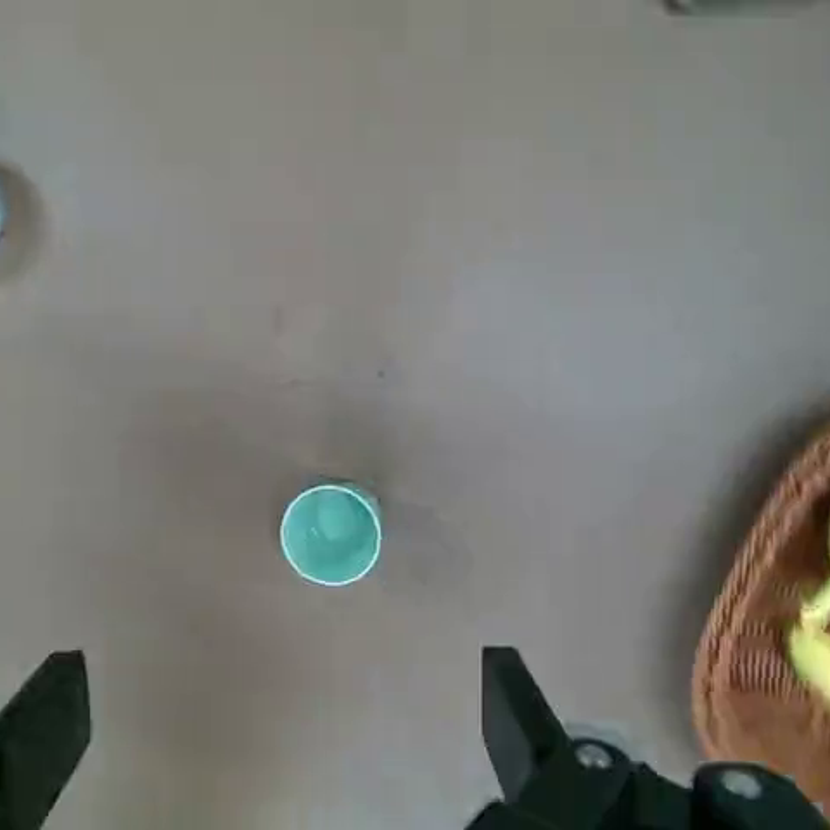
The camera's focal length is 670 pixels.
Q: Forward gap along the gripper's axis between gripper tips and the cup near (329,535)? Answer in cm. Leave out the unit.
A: 41.0
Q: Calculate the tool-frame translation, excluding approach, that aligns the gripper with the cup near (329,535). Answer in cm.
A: right: 0.9, down: 9.4
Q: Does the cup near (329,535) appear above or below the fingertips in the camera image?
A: above
